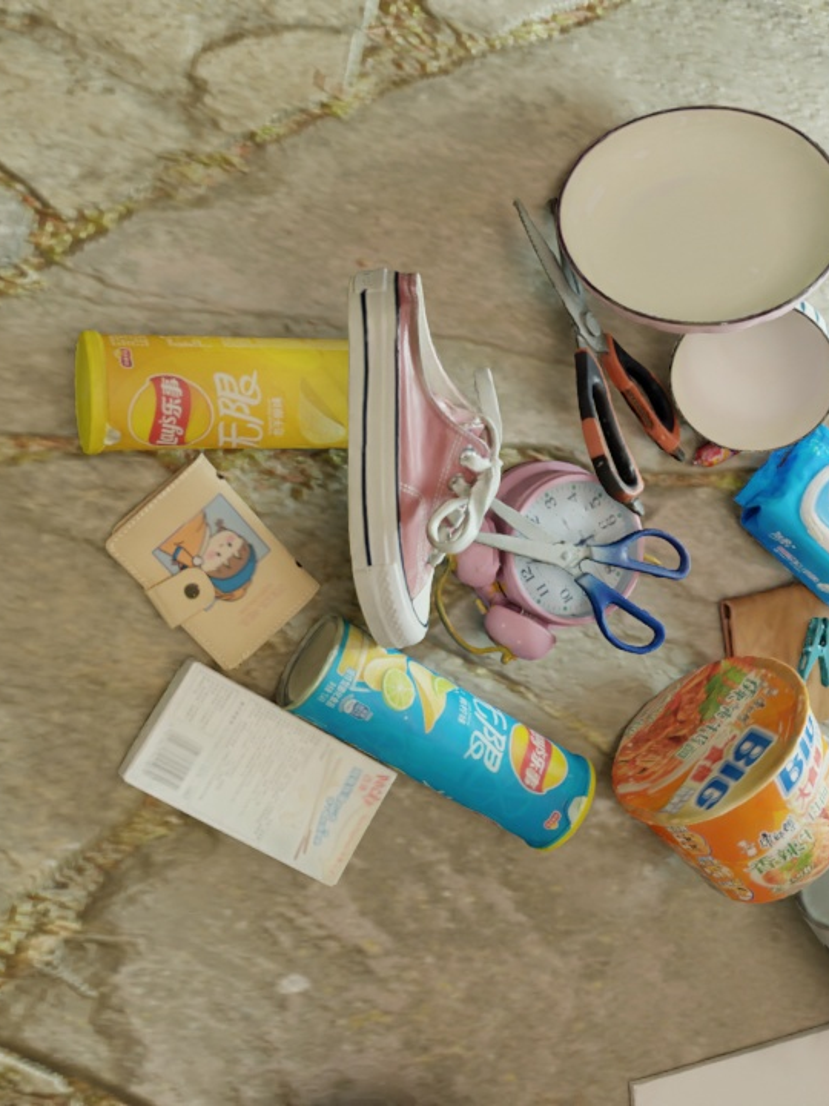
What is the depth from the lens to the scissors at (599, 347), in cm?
94.5
